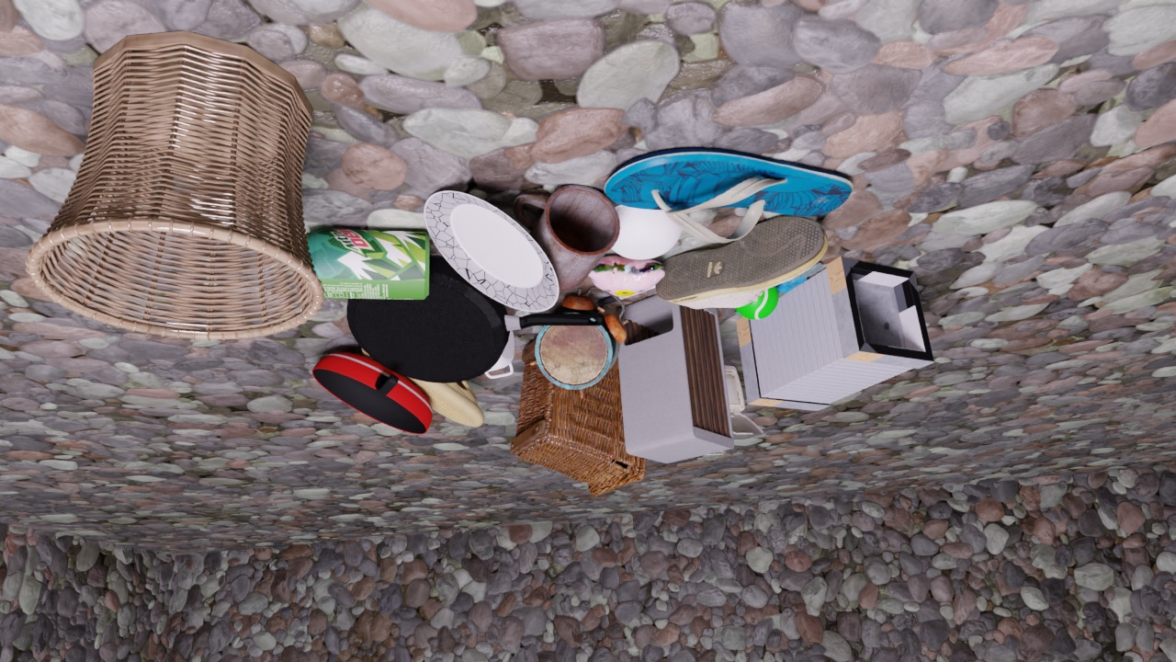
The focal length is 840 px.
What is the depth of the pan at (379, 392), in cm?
132.2
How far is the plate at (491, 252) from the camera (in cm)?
98.8
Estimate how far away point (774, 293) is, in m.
1.25
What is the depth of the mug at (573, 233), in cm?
98.7
